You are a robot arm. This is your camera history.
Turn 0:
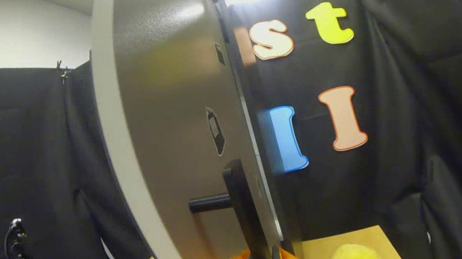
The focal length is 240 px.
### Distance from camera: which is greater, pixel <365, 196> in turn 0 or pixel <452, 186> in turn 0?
Pixel <365, 196> in turn 0.

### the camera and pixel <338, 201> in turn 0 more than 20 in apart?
Yep.

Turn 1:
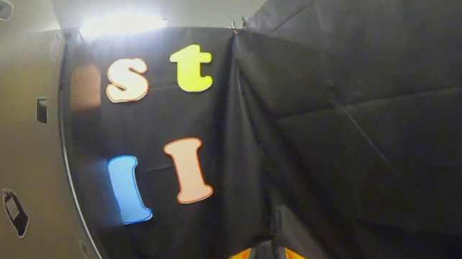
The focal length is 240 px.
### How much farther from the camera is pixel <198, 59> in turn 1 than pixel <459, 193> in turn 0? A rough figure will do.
22 in.

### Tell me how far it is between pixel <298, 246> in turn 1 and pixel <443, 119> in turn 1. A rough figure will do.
31 in.

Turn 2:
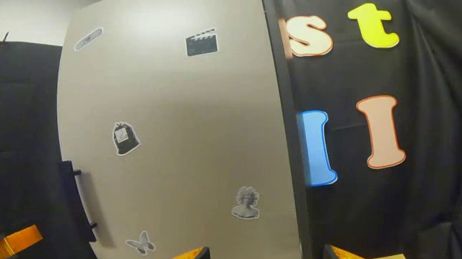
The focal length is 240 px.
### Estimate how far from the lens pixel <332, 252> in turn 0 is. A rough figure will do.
26 in.

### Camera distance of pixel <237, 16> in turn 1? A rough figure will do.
48 in.

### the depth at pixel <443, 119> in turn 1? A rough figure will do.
11 in.

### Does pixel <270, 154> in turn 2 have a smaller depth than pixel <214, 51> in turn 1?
Yep.

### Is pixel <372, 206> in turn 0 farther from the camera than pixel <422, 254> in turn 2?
Yep.

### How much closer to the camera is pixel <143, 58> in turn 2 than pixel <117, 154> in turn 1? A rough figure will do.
20 in.

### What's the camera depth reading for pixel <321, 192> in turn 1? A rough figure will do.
26 in.

